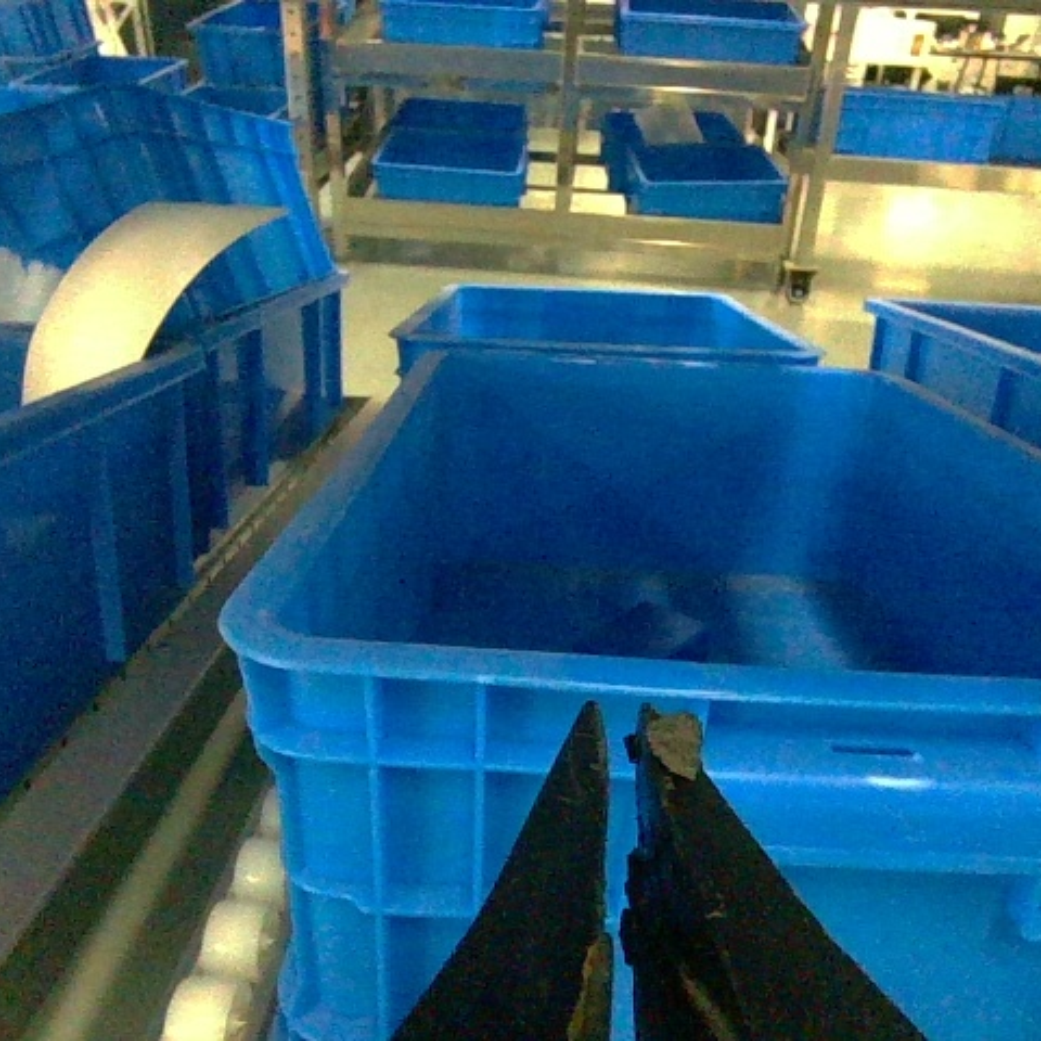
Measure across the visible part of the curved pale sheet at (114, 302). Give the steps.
True size: about 16.9 cm
Opposite edges: (22, 396), (210, 205)
Size in the image = sqrt((210 - 22)^2 + (396 - 205)^2) = 268 px
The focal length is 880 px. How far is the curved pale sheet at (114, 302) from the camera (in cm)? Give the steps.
Depth = focal length * true size / size in the image = 880 * 16.9 / 268 = 55.5 cm
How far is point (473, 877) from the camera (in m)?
0.229
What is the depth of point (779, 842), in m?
0.207
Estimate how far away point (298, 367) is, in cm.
87.1
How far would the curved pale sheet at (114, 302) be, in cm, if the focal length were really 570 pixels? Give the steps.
Depth = focal length * true size / size in the image = 570 * 16.9 / 268 = 35.9 cm
